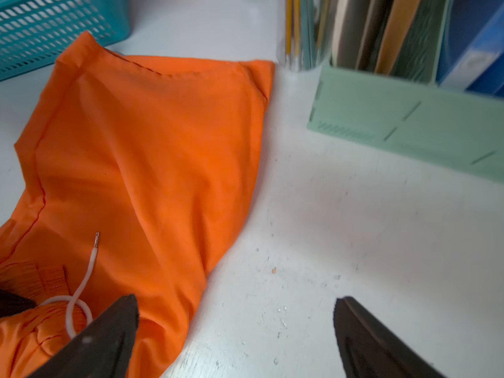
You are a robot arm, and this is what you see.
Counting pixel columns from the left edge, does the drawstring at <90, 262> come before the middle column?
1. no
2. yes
2

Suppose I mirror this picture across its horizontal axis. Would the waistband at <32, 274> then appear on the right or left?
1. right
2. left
2

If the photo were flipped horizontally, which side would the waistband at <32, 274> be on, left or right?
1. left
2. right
2

